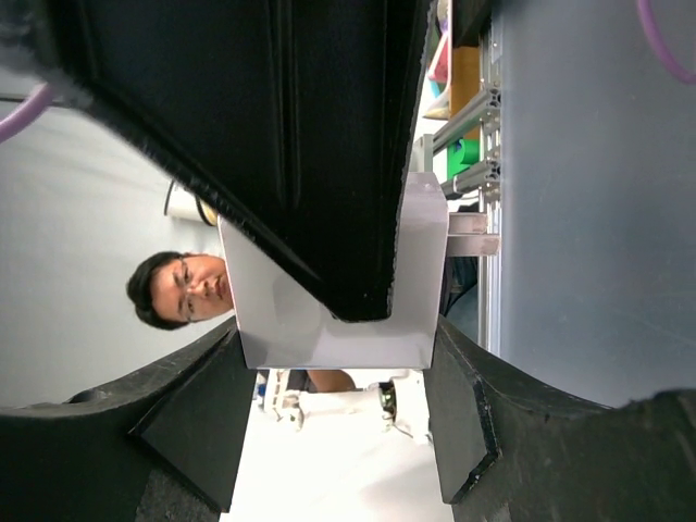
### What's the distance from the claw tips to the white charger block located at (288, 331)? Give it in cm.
~3.9 centimetres

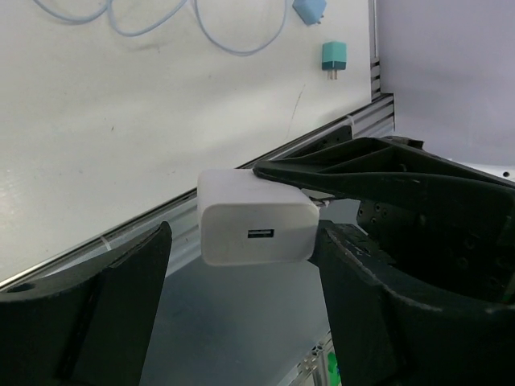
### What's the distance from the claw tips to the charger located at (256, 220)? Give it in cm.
~1.3 centimetres

